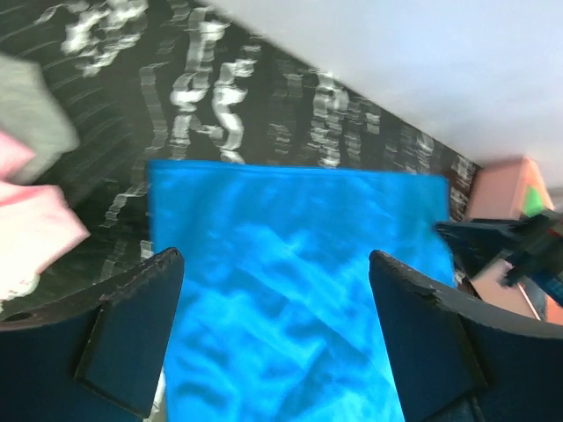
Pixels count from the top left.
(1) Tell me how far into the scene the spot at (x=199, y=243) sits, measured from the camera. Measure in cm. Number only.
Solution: 29.4
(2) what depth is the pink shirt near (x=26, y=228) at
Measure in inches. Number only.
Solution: 7.7
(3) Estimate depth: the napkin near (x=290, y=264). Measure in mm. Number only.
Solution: 354
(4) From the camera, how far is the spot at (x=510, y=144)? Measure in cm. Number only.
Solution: 56.0
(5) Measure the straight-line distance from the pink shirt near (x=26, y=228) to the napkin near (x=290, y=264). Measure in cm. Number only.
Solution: 22.6
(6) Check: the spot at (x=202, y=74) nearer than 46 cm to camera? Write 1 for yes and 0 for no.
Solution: 1
